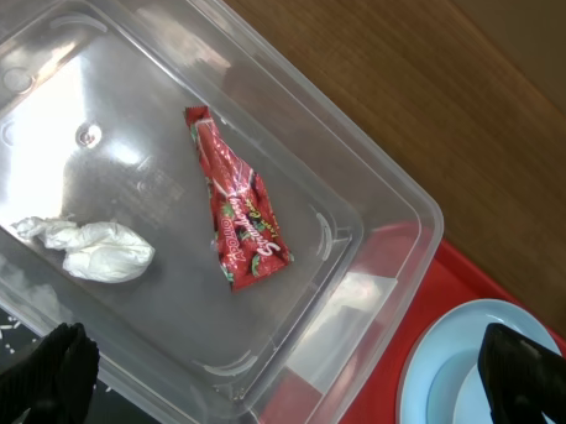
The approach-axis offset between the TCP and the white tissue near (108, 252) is 136 mm.
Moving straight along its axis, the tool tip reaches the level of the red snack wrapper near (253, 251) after 179 mm.
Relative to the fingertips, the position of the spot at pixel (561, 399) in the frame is lower.
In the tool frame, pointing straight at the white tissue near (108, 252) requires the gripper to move down.
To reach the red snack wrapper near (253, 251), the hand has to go left.
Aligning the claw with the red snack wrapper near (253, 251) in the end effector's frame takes 26 mm to the left and 90 mm down.
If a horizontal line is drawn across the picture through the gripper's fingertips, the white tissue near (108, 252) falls above it.
